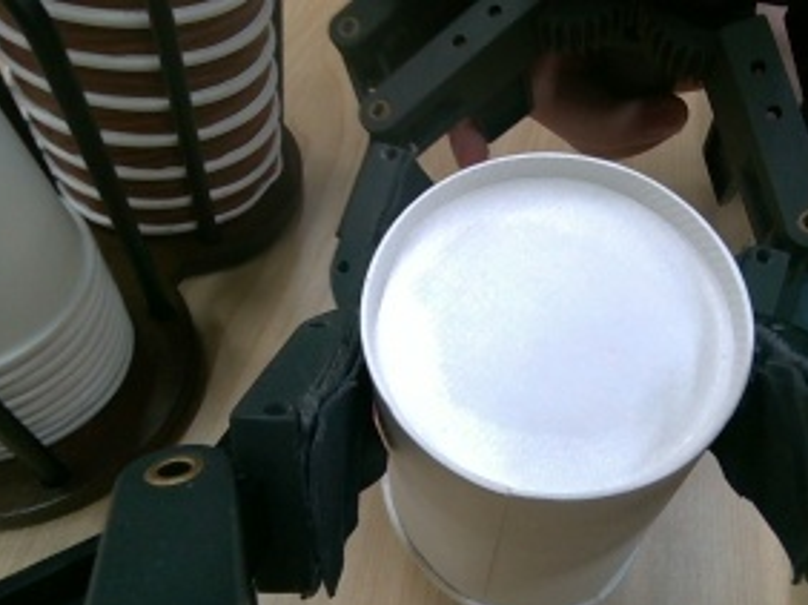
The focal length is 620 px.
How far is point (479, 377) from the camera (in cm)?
8.2
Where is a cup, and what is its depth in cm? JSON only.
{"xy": [554, 431], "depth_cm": 7.8}
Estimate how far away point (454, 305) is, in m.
0.087
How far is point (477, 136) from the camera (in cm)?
16.5
